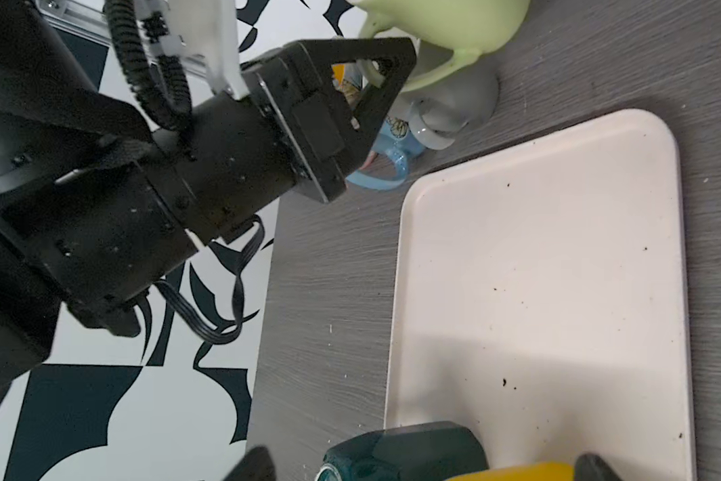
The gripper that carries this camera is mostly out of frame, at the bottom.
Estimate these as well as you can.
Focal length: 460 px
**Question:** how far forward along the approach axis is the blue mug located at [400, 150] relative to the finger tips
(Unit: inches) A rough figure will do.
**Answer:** 15 inches.

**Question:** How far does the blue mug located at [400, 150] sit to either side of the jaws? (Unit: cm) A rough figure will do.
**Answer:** Left: 3 centimetres.

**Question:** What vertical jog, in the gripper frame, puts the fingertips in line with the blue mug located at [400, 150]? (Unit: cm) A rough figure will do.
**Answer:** Down: 6 centimetres.

